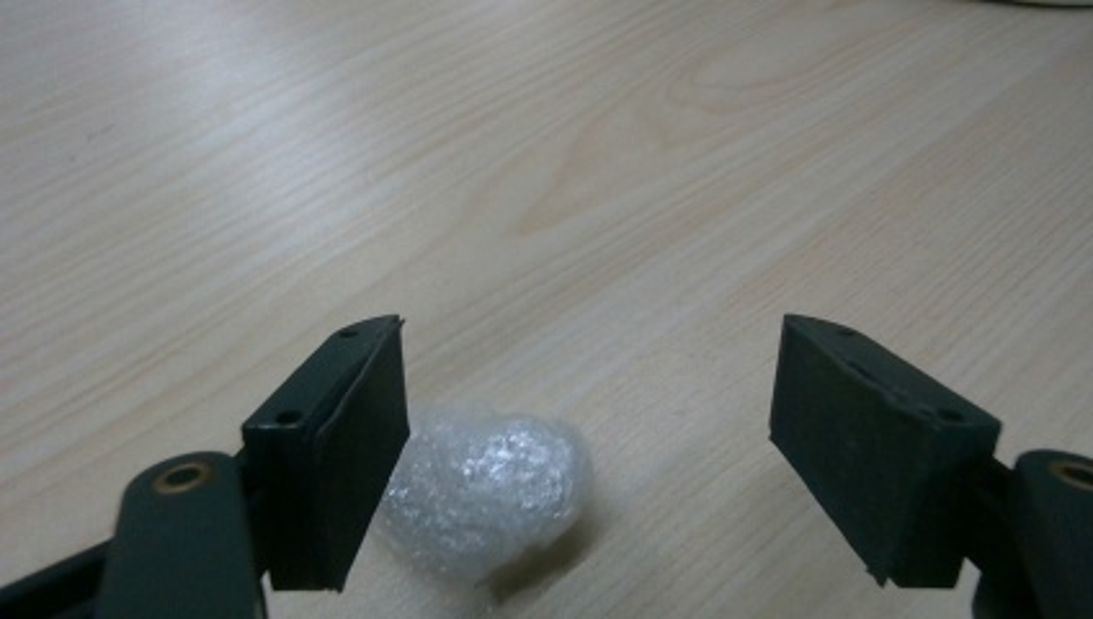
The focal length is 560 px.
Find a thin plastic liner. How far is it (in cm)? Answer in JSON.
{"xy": [491, 481], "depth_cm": 10.6}
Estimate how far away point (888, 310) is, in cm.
14.2
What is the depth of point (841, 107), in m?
0.186
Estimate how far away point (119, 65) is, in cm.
23.9
